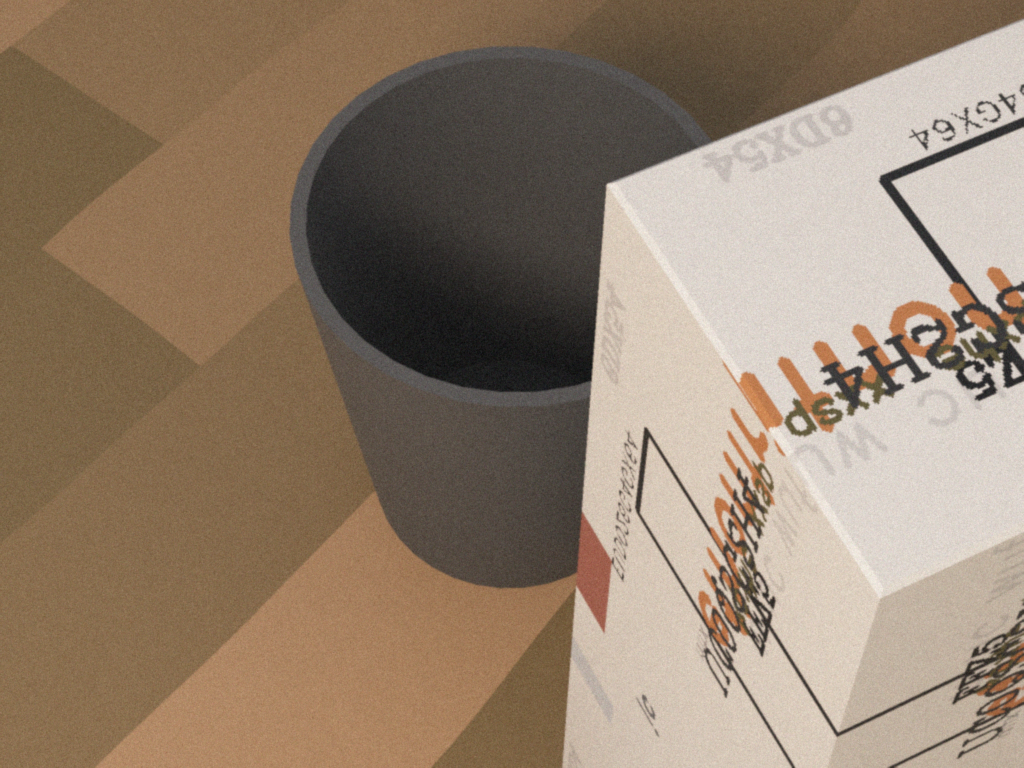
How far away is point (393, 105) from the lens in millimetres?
446

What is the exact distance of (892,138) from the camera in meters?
0.30

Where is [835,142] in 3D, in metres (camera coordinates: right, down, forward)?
(0.042, -0.032, 0.305)

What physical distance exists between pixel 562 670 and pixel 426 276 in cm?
8.6

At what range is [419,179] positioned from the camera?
46.4 centimetres

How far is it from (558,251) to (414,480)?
2.59 inches

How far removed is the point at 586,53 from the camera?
567 millimetres

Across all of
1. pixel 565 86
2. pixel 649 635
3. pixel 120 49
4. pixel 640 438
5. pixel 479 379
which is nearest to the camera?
pixel 640 438

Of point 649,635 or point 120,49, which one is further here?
point 120,49

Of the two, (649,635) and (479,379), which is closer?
(649,635)

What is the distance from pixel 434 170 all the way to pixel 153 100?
4.69 inches

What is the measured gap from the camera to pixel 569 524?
46.0cm

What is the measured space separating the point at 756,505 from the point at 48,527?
0.777 ft

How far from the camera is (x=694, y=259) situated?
0.29m

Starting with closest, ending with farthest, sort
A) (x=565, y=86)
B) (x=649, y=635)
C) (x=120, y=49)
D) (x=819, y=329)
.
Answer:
(x=819, y=329) → (x=649, y=635) → (x=565, y=86) → (x=120, y=49)

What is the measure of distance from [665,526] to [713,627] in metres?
0.02

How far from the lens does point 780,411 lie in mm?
282

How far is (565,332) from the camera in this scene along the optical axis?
0.50 m

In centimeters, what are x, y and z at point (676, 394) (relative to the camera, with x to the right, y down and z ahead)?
(2.2, 0.1, 30.8)

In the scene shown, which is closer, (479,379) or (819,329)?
(819,329)

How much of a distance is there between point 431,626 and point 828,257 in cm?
20.7

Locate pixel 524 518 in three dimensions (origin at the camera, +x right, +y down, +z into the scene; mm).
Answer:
(2, 26, 452)

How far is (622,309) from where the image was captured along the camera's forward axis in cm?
31.5
